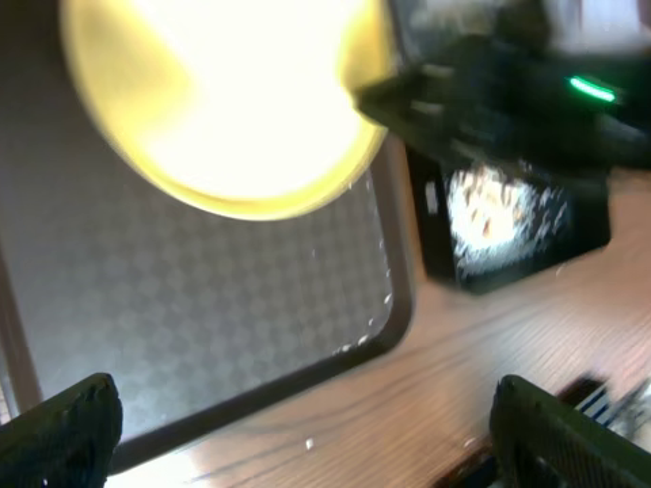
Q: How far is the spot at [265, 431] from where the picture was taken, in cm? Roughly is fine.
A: 32
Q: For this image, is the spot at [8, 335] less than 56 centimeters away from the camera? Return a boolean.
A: true
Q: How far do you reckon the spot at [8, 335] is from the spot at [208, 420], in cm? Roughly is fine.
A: 13
